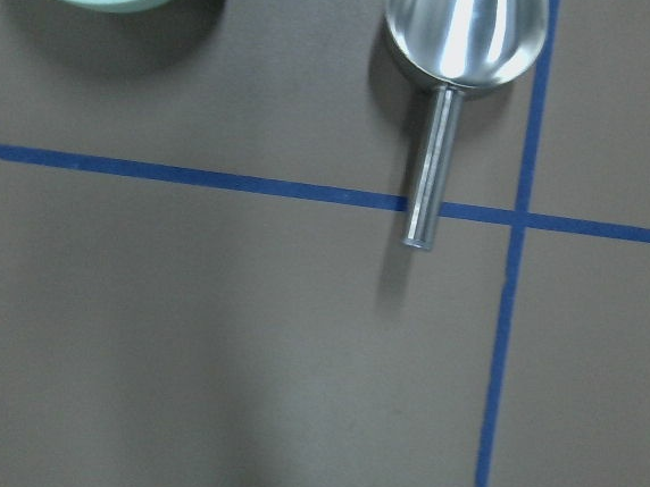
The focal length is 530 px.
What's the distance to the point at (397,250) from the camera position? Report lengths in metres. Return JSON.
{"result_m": 0.345}
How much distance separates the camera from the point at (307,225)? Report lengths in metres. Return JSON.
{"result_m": 0.341}
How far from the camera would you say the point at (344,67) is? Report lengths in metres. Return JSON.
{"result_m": 0.340}
